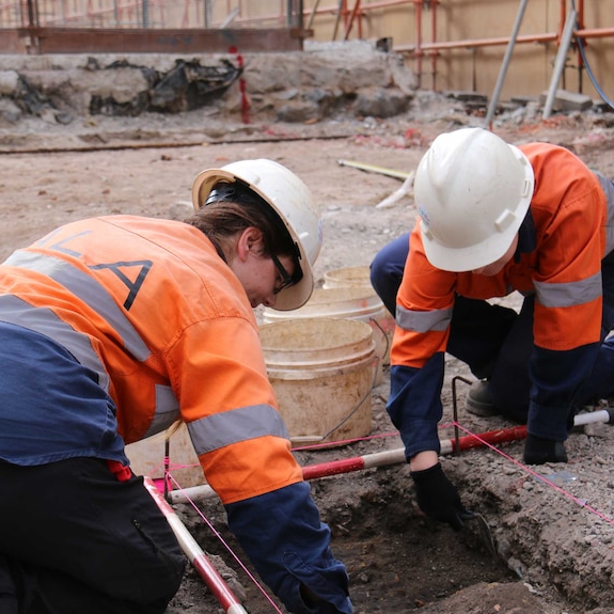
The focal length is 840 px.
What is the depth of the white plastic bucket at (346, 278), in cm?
428.1
